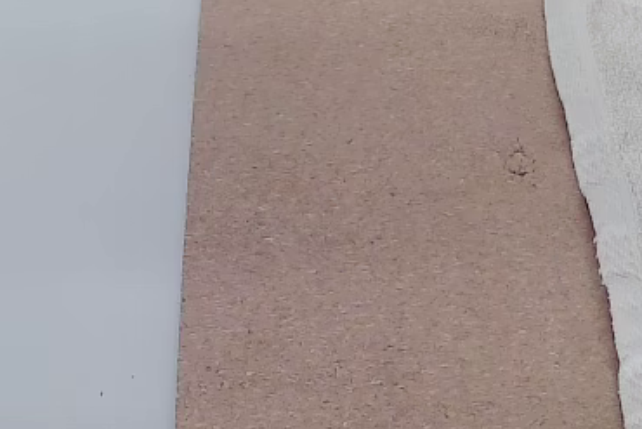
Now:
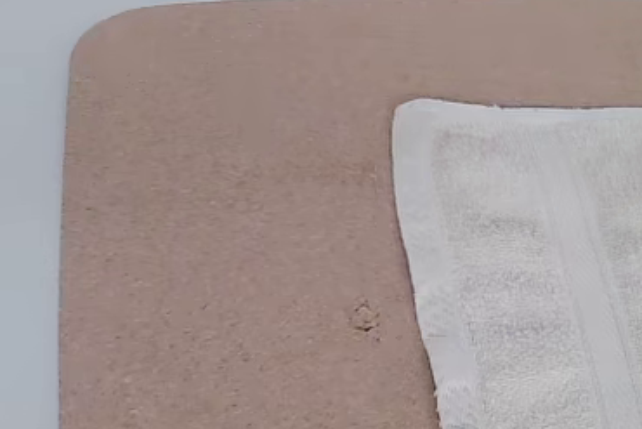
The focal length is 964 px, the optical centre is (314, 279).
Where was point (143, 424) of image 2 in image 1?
[277, 253]
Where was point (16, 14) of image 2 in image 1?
out of view
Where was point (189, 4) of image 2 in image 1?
out of view
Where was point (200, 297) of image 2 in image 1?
[345, 132]
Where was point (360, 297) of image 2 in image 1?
[515, 142]
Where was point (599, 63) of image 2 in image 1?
out of view
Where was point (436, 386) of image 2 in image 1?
[596, 232]
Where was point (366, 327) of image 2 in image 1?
[522, 172]
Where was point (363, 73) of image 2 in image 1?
out of view
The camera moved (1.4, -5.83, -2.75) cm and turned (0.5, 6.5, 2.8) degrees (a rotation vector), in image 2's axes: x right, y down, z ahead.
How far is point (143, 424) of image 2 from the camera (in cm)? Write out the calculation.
In image 1: (277, 253)
Lens distortion: small
With the camera's turn undone = (277, 253) rotated by (-0.5, -6.5, -2.8) degrees = (166, 266)
Parallax in y = 266 - 424 = -158 px
Pixels from centre = 266 - 279 = -13 px
Depth = (focal length * move down - pixels from centre * move ahead) / parallax = (964 * (-5.83) - (-13) * (-2.75)) / (-158) = (-5620.12 - 35.75) / (-158) = -5655.87 / (-158) = 35.8 cm
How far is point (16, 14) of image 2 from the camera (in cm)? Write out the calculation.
In image 1: out of view, so can't triangulate
Depth ≈ 46.3 cm
